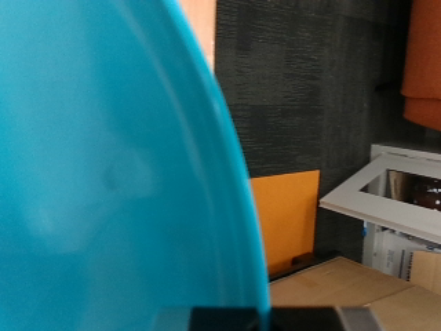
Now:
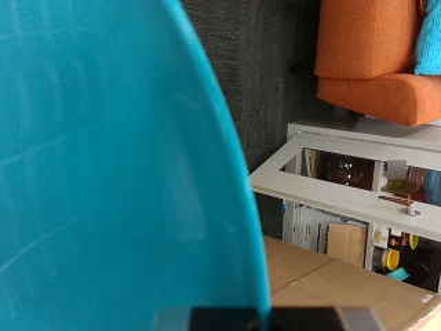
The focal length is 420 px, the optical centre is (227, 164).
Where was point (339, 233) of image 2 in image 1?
[424, 261]
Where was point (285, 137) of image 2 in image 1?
[369, 158]
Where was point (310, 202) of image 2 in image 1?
[393, 224]
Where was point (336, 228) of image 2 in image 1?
[422, 255]
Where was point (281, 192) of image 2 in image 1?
[361, 213]
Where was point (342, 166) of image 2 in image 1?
[431, 190]
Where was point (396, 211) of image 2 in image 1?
out of view
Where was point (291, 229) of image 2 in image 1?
[372, 254]
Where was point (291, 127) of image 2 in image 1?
[375, 148]
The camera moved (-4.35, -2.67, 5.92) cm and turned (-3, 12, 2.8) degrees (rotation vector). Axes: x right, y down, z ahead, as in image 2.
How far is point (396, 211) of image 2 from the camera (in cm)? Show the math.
Match in image 1: out of view, so can't triangulate
Depth by eye: about 130.4 cm
